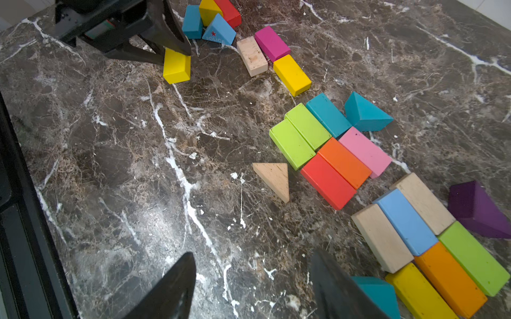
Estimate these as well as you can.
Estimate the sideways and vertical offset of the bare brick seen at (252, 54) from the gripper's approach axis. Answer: To line the gripper up with the bare brick seen at (252, 54) in its own frame, it should move 6 mm left and 98 mm up.
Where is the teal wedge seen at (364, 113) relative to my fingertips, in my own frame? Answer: Head 134 mm right, 35 mm up and 159 mm forward.
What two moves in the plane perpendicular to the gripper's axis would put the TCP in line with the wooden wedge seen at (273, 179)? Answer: Aligning the claw with the wooden wedge seen at (273, 179) in the gripper's frame takes 20 mm right and 22 mm down.
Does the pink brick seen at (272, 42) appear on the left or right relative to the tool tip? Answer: I'm going with right.
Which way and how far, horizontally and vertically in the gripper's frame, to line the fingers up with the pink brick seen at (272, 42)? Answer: Aligning the claw with the pink brick seen at (272, 42) in the end effector's frame takes 25 mm right and 114 mm up.
